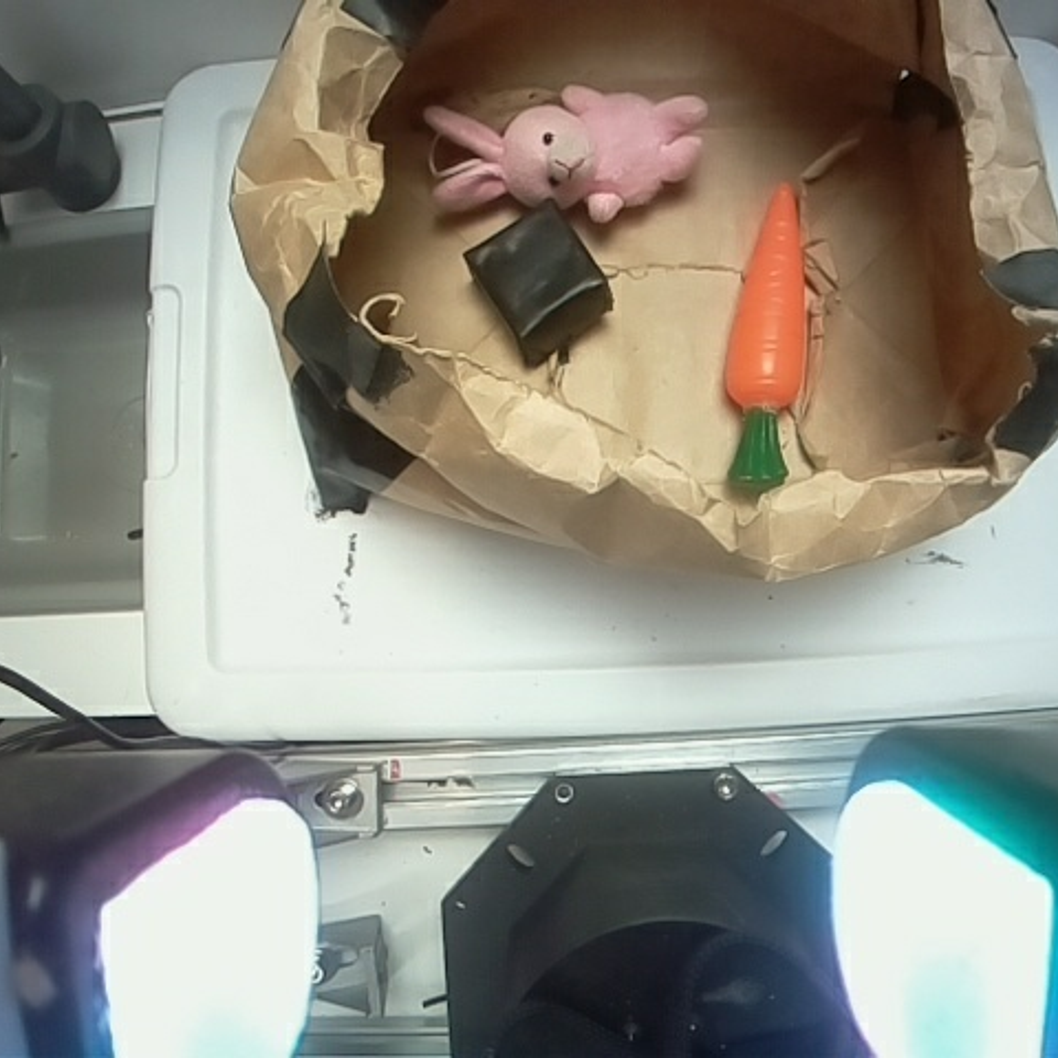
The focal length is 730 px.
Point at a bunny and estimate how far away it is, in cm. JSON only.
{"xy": [576, 150], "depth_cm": 27.0}
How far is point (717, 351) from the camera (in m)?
0.299
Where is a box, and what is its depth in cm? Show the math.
Location: (536, 285)
Edges: (507, 227), (576, 335)
Size in the image = √((576 - 507)² + (335 - 227)²) = 128 px
Actual size ≈ 4.8 cm
Depth = focal length · actual size / size in the image = 730 · 4.8 / 128 = 27.4 cm
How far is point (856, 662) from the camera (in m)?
0.290
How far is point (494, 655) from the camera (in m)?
0.292
